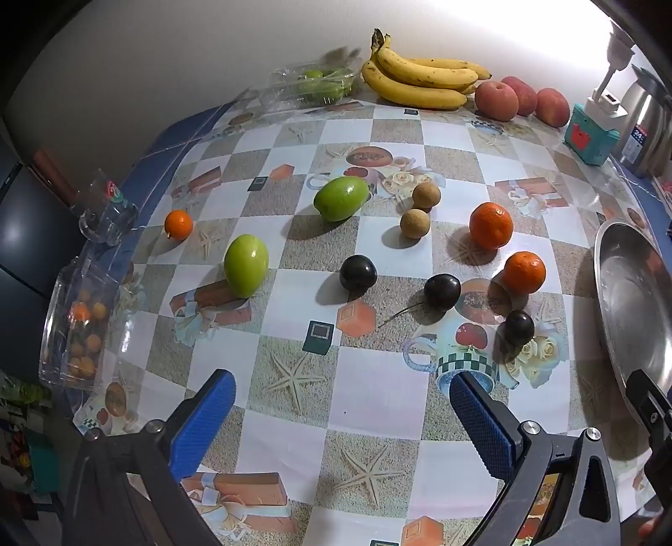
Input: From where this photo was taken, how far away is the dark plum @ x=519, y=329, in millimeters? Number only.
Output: 155
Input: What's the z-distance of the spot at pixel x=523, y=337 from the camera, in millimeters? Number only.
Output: 154
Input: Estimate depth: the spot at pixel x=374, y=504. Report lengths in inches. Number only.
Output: 5.4
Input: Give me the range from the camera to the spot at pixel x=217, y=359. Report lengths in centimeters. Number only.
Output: 19.9
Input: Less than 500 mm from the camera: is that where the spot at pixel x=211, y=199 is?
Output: Yes
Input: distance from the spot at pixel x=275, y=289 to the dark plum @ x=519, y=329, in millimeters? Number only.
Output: 198
